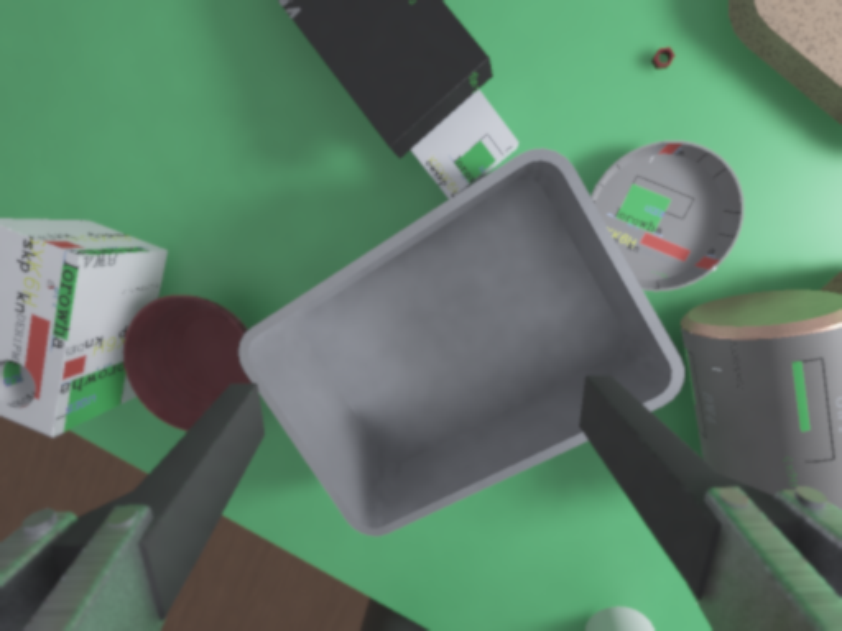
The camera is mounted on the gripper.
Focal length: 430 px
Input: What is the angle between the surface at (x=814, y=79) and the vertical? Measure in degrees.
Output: 0 degrees.
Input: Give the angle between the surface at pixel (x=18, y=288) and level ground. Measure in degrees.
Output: 0 degrees.
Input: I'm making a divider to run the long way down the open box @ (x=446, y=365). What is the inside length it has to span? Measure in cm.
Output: 18.5 cm.
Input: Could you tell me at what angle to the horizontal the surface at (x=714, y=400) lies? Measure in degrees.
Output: 70 degrees.
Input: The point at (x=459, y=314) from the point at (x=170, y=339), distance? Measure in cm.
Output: 21.1 cm.
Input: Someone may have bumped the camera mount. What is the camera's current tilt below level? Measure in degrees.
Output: 76 degrees.
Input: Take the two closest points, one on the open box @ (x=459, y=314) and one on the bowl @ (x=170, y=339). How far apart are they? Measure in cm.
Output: 1.8 cm.
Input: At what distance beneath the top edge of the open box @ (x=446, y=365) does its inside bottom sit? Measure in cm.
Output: 6.9 cm.
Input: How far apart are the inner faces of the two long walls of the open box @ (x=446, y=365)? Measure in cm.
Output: 12.7 cm.
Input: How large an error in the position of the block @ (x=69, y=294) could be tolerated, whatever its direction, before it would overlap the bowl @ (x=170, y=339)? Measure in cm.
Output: 0.6 cm.
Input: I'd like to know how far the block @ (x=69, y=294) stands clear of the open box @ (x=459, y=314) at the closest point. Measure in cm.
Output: 10.5 cm.
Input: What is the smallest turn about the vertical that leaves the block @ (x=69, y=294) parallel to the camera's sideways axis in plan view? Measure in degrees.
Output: 71 degrees.
